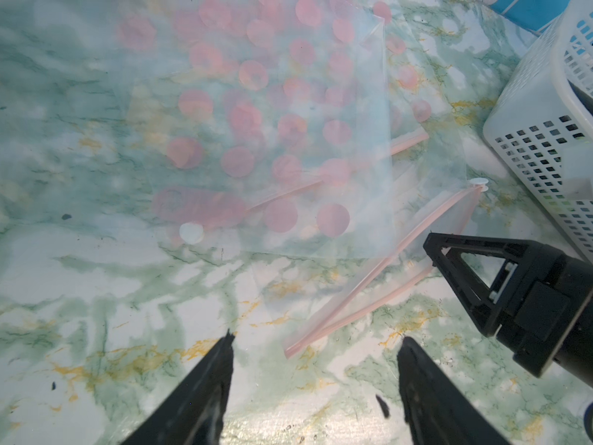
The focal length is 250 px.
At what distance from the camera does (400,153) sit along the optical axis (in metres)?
0.265

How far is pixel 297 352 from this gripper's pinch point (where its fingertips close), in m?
0.123

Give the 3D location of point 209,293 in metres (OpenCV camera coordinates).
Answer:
(-0.065, 0.050, 0.198)

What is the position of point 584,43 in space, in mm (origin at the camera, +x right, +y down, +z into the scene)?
(409, -238, 312)

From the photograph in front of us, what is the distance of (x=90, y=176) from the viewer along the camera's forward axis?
0.190m

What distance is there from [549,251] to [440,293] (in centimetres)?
12.1

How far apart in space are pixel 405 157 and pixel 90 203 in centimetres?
28.4

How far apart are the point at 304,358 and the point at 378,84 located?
273 mm

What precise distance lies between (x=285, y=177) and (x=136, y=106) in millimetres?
130

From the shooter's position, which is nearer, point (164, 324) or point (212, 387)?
point (212, 387)

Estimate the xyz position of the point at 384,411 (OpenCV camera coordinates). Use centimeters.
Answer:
(7.7, 15.3, 21.9)

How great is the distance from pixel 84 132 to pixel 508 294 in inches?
12.39

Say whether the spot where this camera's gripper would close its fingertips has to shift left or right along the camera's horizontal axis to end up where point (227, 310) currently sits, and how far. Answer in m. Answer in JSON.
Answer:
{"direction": "left", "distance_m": 0.059}

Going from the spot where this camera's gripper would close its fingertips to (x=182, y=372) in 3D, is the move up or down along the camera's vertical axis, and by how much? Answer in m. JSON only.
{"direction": "down", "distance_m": 0.053}

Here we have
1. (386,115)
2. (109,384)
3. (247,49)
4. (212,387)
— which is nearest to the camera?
(212,387)

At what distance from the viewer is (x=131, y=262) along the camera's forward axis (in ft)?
0.618

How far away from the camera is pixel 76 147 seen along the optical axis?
0.190m

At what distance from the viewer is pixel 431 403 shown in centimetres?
7.1

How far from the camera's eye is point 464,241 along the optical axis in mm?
189

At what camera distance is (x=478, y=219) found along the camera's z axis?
28.1cm

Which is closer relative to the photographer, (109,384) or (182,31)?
(109,384)

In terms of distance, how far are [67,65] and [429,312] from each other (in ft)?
1.211

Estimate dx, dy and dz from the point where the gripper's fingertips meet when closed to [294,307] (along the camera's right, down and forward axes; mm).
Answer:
(-7, 21, 115)

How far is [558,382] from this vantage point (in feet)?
0.912

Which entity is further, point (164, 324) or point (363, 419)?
point (363, 419)

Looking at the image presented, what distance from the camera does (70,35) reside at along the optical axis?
0.199m

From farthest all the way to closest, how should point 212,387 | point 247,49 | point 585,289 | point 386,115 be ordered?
point 386,115 > point 247,49 > point 585,289 > point 212,387
